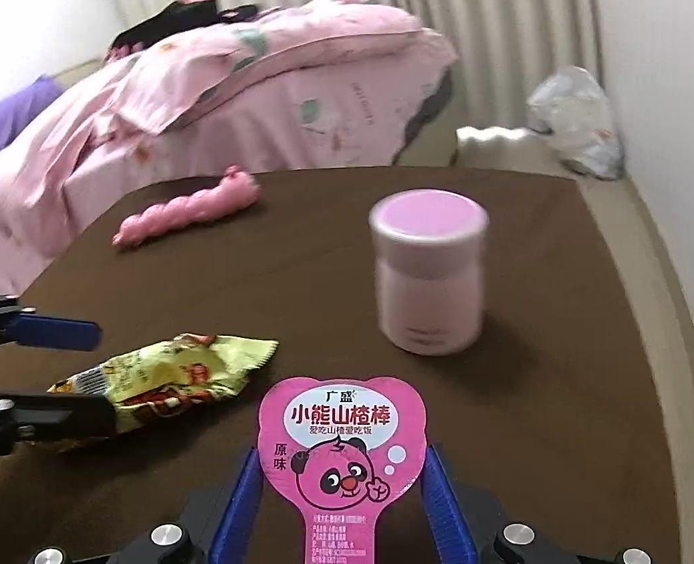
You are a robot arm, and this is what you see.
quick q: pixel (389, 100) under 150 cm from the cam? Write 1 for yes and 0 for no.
1
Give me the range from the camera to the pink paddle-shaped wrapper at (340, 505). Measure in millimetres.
Approximately 100 mm.
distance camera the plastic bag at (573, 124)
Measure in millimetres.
About 1355 mm from the camera.
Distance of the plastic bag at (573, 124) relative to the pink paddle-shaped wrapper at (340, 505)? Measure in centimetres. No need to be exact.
Close to 168 cm.
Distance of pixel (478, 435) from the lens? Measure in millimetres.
It's 158 mm away.
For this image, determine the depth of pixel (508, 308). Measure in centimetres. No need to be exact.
The camera is 22 cm from pixel (508, 308).
